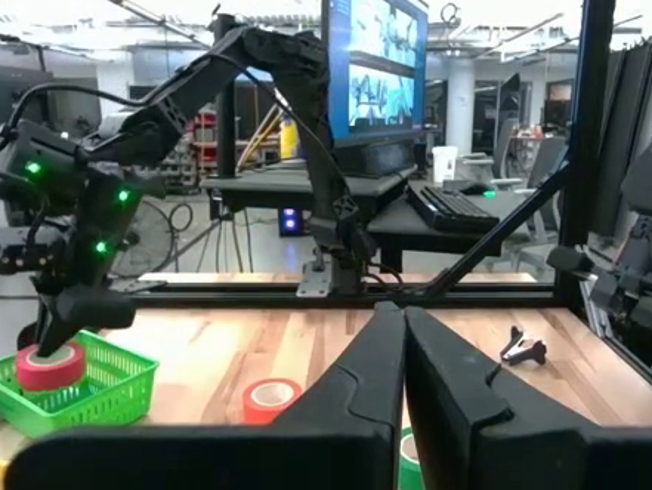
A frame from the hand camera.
Report the depth value at point column 475, row 46. No need to be exact. -> 422 cm
Report the depth value at point column 222, row 366. No need to be exact. -> 60 cm
Report the depth value at point column 315, row 327. No need to be exact. -> 69 cm
Report the depth value at point column 447, row 310. No need to be exact. -> 73 cm
Report the depth value at point column 426, row 356. No need to be exact. -> 8 cm
Report the depth value at point column 569, row 459. No need to be exact. -> 4 cm
How much distance lies between point column 426, row 356 and point column 222, row 366, point to point? No need to be exact. -> 56 cm
Tell me how far into the scene point column 408, row 324 sits, measured from the camera. No need to be exact. -> 10 cm
